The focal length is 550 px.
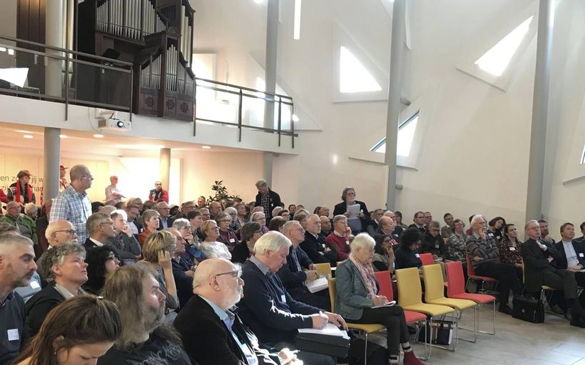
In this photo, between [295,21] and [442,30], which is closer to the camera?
[295,21]

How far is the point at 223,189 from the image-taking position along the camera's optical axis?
42.8ft

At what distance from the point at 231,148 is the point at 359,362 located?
751 centimetres

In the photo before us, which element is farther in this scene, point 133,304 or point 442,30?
point 442,30

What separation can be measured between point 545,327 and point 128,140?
7.85 m

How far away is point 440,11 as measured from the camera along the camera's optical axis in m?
10.7

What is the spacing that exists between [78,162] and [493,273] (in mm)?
10423

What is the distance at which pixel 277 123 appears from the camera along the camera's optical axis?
40.6 ft

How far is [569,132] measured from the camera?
919 centimetres

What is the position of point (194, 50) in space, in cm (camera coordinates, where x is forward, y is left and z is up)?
(1430, 249, 339)

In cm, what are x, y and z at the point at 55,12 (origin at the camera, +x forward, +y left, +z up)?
(889, 373, 267)

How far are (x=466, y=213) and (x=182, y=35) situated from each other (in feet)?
24.0

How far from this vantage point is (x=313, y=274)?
5118 mm

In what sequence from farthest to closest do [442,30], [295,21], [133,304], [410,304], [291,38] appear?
1. [291,38]
2. [442,30]
3. [295,21]
4. [410,304]
5. [133,304]

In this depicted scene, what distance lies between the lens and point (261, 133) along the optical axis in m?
11.9

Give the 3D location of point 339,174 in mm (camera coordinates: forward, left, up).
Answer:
(12159, -1041, 180)

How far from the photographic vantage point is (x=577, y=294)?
258 inches

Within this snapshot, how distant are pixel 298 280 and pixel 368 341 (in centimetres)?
84

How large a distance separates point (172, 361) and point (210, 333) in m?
0.29

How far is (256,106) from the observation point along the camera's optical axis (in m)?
12.0

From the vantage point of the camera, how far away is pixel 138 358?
210 centimetres

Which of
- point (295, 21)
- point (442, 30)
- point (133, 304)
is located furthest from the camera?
point (442, 30)
